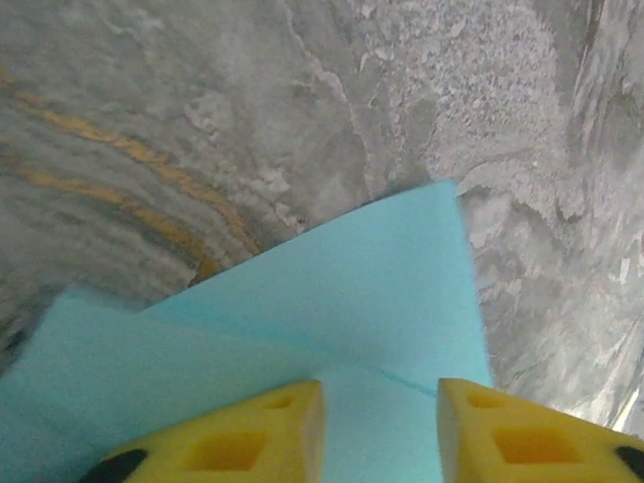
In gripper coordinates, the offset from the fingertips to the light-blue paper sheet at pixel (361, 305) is 0.4 cm to the left, 1.7 cm up and 1.1 cm forward.
